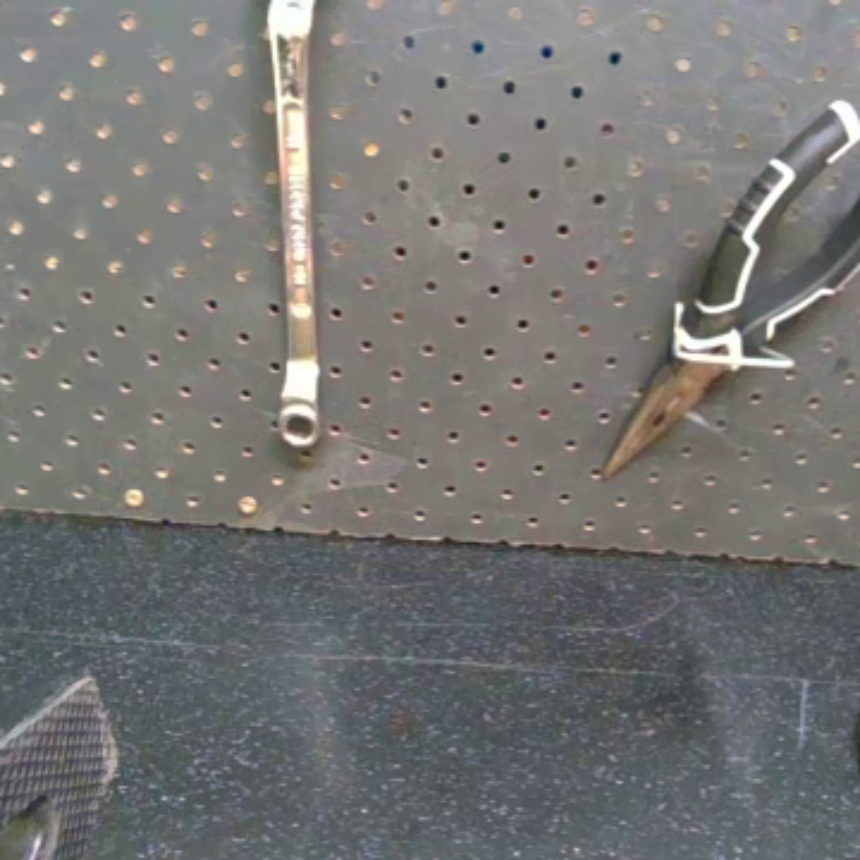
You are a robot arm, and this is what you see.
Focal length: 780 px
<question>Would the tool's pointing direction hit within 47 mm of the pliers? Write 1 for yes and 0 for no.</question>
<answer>0</answer>
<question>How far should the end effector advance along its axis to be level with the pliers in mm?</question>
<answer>Still 247 mm.</answer>
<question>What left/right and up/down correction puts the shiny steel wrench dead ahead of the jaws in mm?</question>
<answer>The offset is 79 mm left and 67 mm up.</answer>
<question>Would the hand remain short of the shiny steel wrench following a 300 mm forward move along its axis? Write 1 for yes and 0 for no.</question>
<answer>0</answer>
